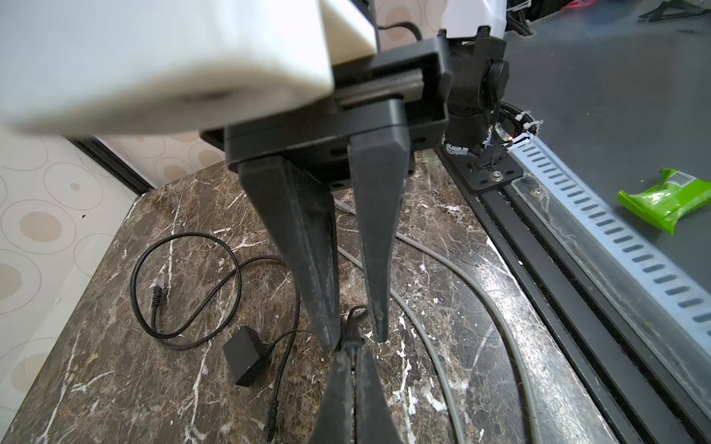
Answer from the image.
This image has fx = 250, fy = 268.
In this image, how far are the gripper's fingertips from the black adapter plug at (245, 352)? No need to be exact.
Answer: The fingertips are 0.25 m from the black adapter plug at (245, 352).
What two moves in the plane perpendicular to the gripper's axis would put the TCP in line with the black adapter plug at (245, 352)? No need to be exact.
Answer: To center the black adapter plug at (245, 352) on the tool axis, the gripper moves 0.12 m to the left and 0.17 m down.
